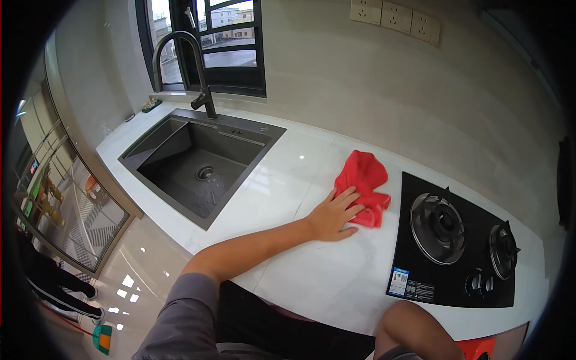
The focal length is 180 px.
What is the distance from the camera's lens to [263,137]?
68.4 cm

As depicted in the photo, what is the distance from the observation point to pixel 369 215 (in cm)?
40.0

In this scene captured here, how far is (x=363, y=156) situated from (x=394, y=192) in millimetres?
148

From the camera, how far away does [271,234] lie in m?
0.360

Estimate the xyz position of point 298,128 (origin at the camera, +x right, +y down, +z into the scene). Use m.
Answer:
(0.026, -0.210, 0.682)

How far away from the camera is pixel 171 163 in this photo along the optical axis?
0.890m

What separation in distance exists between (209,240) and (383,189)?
1.614 feet

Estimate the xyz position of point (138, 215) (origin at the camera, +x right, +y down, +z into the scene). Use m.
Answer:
(-1.476, 0.312, 1.300)

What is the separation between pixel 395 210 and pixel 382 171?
12.3cm

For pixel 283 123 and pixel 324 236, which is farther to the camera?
pixel 283 123

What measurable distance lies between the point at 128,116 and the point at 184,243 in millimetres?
1292

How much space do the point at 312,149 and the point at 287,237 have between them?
1.097 ft

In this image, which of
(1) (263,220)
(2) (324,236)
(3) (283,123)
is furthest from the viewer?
(3) (283,123)

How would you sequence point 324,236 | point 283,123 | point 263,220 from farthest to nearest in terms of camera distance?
point 283,123 → point 263,220 → point 324,236

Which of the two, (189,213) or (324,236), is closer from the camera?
(324,236)

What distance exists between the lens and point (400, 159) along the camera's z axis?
0.596 m

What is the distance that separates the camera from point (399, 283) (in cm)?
31.8

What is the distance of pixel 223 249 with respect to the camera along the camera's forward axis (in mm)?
313

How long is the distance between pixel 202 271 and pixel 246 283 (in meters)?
0.110

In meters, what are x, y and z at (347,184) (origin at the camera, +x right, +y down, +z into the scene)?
(0.144, 0.002, 0.460)

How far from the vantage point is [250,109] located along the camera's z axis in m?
0.775

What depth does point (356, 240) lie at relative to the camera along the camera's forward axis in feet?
1.308
